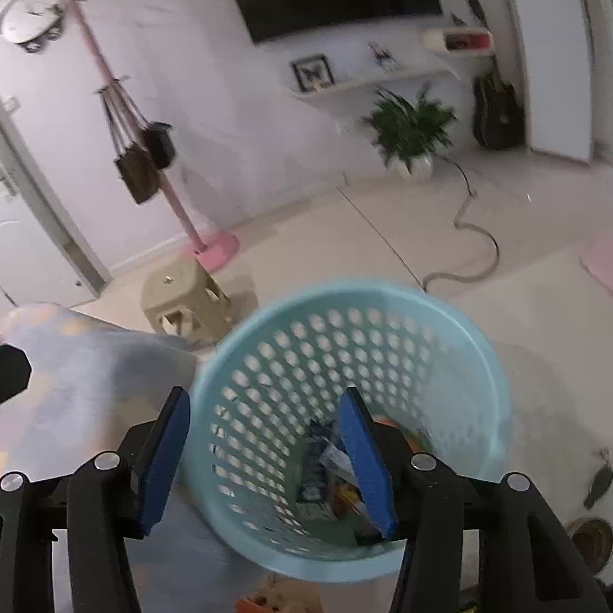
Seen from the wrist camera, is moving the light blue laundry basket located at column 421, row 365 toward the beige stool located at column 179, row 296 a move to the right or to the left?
Left
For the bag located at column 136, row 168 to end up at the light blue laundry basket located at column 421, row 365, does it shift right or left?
Right
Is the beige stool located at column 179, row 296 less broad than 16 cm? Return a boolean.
False
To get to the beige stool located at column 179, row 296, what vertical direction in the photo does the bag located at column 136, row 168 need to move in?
Down
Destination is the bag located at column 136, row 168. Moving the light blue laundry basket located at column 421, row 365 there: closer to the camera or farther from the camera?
Farther
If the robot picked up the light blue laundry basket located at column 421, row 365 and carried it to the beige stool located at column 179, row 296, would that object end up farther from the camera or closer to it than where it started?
Farther
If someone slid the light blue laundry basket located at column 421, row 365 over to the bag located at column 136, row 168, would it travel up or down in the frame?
Up
